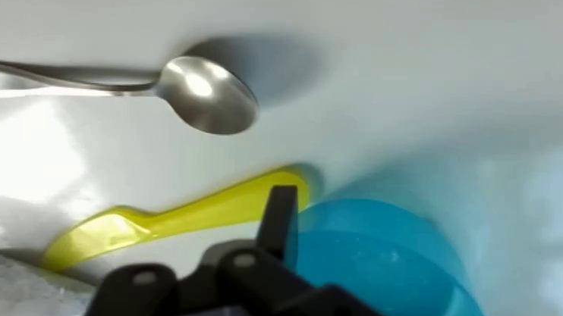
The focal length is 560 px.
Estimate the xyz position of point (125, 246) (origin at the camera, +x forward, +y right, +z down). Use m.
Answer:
(0.309, -0.083, 0.047)

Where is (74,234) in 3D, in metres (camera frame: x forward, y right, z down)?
(0.319, -0.112, 0.042)

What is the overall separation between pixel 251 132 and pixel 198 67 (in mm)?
39

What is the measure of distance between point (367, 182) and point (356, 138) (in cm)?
2.2

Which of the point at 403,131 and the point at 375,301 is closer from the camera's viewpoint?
the point at 403,131

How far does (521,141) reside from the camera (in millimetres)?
220

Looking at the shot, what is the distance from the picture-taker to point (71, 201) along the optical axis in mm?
311

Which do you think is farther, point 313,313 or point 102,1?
point 102,1

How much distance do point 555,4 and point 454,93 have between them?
5.0 centimetres

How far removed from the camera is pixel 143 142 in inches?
10.94

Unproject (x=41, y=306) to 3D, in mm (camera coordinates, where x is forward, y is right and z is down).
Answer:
(334, -135, 84)

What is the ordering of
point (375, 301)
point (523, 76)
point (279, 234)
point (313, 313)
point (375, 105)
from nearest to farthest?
1. point (313, 313)
2. point (279, 234)
3. point (523, 76)
4. point (375, 105)
5. point (375, 301)

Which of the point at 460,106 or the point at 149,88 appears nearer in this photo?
the point at 460,106

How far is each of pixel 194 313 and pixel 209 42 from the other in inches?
6.01

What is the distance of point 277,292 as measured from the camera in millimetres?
104

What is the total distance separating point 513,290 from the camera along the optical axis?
0.834 ft

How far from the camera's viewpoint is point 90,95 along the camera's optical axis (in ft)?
0.882

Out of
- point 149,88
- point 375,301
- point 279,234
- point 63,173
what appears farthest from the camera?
point 63,173

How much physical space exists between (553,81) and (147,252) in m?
0.221

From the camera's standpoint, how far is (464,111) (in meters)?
0.221

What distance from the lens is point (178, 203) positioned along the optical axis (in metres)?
0.290

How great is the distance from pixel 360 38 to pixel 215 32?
6.2 centimetres

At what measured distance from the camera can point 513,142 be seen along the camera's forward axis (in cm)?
22.1
